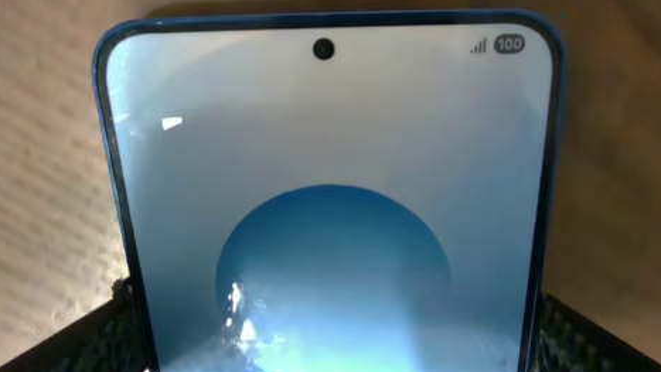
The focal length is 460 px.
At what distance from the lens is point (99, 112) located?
8.2cm

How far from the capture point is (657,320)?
96 millimetres

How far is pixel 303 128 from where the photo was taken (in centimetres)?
7.8

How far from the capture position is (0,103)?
83mm

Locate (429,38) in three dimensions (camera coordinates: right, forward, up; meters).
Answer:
(0.016, 0.072, 0.024)

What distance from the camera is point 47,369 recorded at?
2.72 inches

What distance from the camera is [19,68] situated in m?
0.08

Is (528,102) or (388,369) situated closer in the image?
(528,102)

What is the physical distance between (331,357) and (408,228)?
0.105 ft

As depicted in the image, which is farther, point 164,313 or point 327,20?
point 164,313

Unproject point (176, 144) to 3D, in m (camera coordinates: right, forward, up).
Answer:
(-0.027, 0.081, 0.007)

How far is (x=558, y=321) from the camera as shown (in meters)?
0.08

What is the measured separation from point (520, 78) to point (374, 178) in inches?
1.16

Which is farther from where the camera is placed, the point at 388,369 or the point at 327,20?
the point at 388,369

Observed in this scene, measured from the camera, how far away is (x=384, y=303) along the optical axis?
90 millimetres

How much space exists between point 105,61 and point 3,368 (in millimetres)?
49

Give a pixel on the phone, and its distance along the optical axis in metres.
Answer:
[327,190], 0.083 metres

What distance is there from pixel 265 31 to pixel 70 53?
35mm
